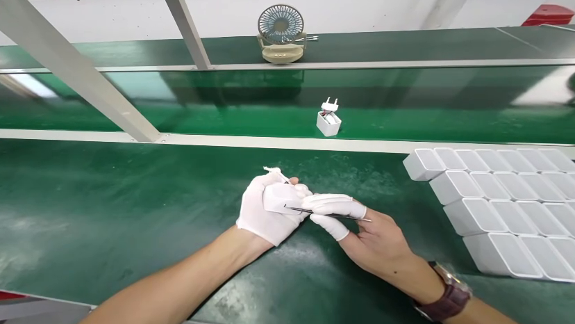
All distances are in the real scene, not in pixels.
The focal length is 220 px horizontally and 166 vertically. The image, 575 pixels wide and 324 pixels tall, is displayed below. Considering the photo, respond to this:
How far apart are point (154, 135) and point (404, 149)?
0.580 meters

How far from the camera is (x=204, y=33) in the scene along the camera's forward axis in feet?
6.401

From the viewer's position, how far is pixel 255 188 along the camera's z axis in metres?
0.339

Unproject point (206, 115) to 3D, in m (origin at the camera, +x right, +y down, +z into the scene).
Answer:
(-0.226, -0.170, 0.571)

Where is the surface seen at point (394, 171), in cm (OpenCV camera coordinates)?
(20.6, 2.0, 45.6)

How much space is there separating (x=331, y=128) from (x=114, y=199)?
1.581ft

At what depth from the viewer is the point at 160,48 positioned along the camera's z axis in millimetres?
929

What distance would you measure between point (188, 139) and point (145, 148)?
10.7 centimetres

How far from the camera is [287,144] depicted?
0.504 m

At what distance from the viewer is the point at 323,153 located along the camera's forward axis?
0.481 m

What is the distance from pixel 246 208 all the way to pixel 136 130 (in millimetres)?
340

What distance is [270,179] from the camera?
0.350m

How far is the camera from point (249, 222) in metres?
0.322

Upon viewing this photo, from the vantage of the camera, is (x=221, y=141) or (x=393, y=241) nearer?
(x=393, y=241)

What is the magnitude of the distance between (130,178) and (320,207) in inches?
16.05

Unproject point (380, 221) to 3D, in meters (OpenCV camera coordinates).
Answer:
(0.096, 0.080, 0.257)

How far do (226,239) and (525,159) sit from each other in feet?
1.681

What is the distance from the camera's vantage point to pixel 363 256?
267 mm

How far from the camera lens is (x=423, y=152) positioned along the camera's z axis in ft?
1.374
